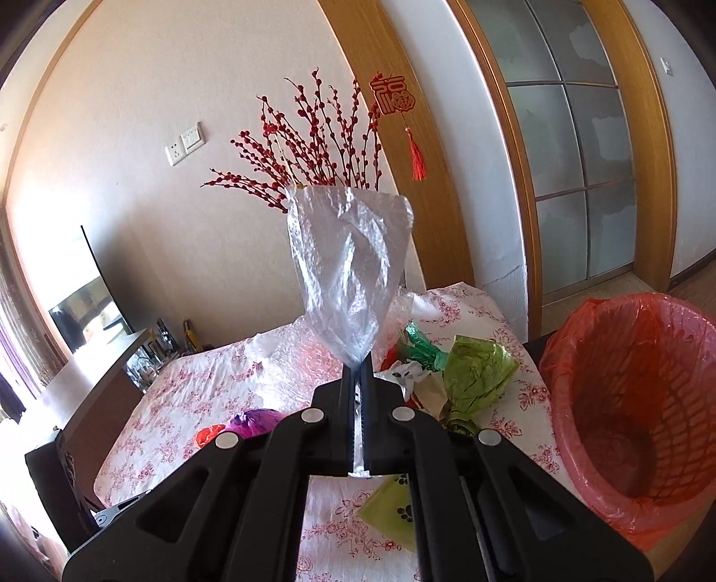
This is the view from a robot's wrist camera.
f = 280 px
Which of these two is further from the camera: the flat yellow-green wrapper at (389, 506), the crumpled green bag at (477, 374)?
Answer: the crumpled green bag
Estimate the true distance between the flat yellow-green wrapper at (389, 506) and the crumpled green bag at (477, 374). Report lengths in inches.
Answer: 5.4 inches
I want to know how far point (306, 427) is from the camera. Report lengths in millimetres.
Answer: 73 millimetres
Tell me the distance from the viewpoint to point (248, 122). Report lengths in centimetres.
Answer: 67.8 centimetres
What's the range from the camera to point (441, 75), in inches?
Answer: 22.5 inches
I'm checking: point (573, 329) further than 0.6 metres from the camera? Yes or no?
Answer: no
